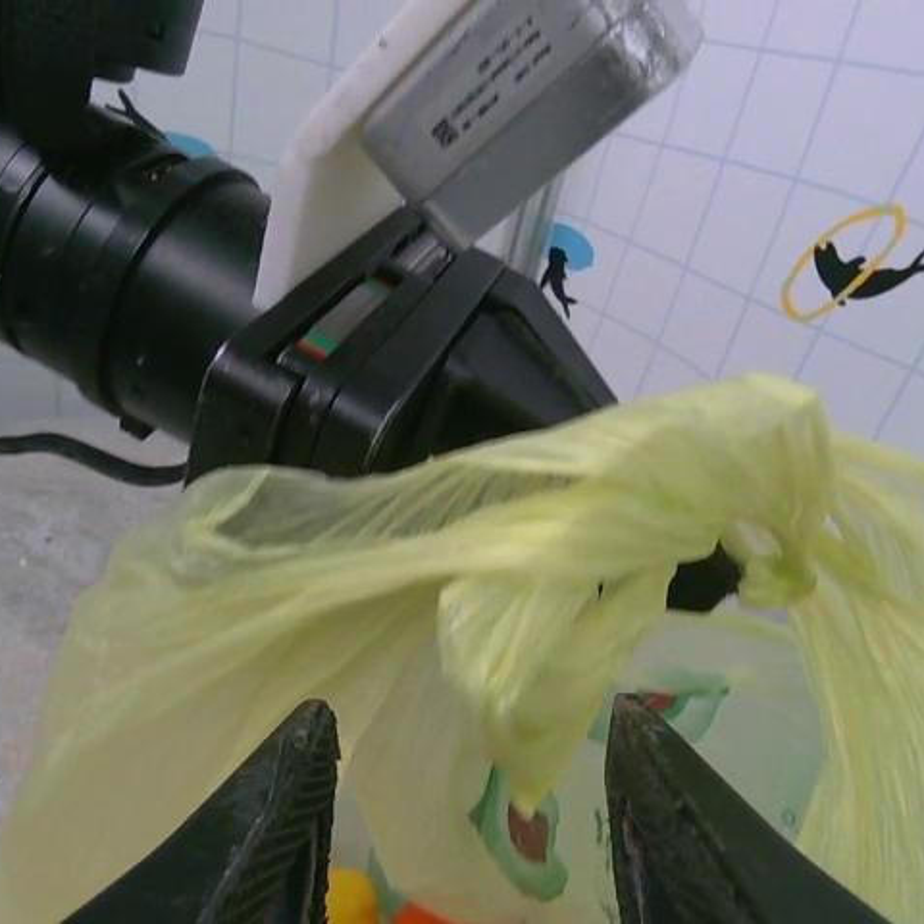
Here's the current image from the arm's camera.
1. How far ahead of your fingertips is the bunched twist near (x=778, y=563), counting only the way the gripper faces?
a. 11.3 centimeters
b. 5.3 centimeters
b
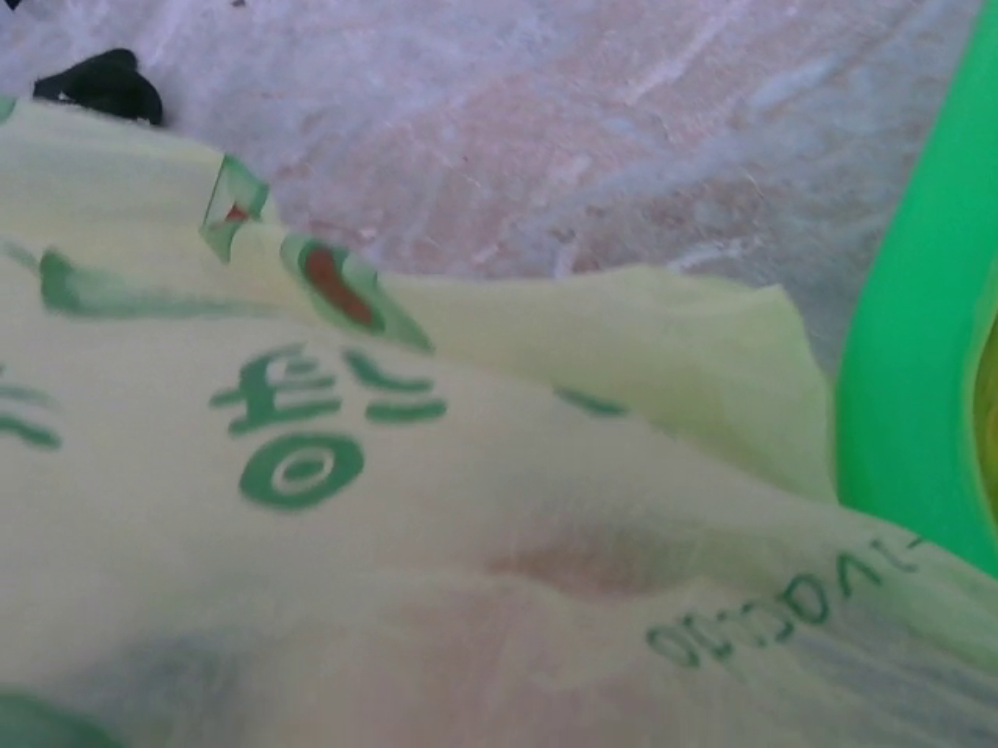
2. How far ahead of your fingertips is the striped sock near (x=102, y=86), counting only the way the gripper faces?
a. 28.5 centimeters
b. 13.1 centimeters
a
